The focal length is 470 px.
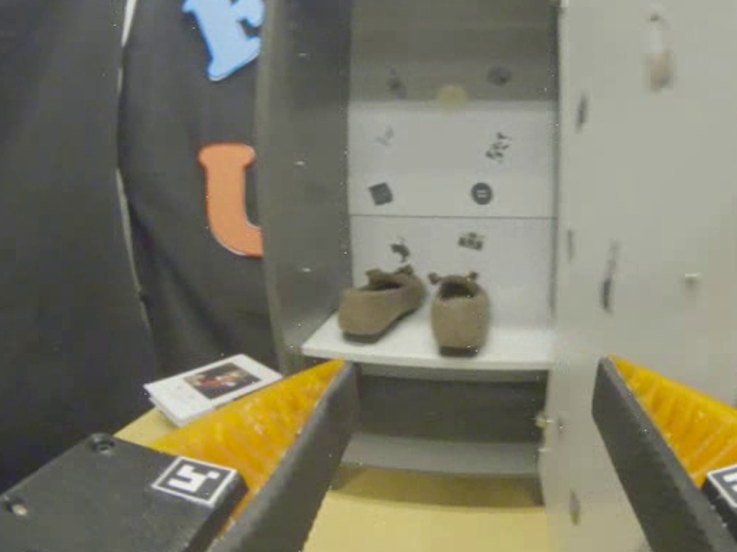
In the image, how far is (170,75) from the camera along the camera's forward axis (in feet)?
3.594

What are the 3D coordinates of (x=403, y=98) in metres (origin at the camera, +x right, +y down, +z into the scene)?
(0.052, -0.347, 0.745)

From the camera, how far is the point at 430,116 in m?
0.741

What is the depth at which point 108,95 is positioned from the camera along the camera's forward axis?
1081 mm

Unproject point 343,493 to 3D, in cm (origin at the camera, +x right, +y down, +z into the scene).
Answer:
(-6.8, 46.1, 76.0)

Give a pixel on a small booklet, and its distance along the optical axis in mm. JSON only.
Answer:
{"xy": [212, 385], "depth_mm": 938}

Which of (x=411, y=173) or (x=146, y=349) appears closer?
(x=411, y=173)

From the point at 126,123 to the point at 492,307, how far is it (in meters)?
1.122

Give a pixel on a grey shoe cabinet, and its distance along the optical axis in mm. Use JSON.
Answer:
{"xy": [303, 137], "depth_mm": 625}

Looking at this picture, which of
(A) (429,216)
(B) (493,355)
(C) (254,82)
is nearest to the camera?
(B) (493,355)

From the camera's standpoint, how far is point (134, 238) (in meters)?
1.240

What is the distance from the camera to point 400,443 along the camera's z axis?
2.348ft

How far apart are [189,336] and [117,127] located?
0.704m

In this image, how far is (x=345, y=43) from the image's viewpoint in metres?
0.709

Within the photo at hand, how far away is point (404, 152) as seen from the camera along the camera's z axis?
768 millimetres

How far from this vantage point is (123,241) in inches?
47.89

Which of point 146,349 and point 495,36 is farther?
point 146,349

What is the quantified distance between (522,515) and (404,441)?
0.816 ft

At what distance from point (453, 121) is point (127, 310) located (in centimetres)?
110.1
